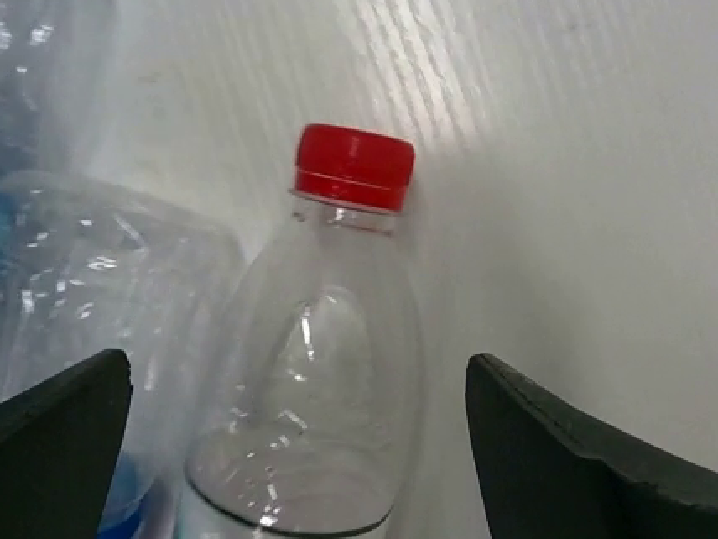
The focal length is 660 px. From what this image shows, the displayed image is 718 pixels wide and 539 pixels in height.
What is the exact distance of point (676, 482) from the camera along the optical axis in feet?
0.256

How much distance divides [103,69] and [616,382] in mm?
194

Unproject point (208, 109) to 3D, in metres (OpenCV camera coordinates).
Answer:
(-0.049, -0.052, 0.212)

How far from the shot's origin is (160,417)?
0.223 meters

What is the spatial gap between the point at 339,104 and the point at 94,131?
0.272 ft

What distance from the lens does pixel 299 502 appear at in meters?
0.166

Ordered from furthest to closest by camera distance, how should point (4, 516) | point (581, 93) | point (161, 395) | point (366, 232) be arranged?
point (161, 395), point (581, 93), point (366, 232), point (4, 516)

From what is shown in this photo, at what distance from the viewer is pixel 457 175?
0.208 m

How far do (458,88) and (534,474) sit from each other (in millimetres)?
133

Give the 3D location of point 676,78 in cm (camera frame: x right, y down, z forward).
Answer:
(9.3, -5.6, 19.8)

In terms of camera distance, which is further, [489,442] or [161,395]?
[161,395]

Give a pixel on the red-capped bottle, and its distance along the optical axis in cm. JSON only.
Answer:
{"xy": [322, 388], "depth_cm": 17.5}

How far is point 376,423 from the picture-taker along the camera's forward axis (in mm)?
180

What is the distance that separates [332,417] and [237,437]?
2.6 cm

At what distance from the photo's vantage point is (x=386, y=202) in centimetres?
17.2

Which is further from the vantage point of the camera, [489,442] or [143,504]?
[143,504]

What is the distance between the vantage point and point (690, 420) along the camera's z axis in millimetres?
212

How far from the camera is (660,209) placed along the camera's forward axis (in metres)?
0.204
